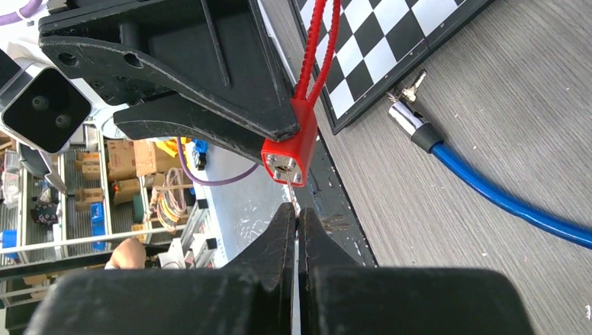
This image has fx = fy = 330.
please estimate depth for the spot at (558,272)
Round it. 24 centimeters
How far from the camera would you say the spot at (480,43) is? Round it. 28 centimeters
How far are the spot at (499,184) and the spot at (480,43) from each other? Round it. 12 centimeters
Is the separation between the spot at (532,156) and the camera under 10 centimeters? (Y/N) N
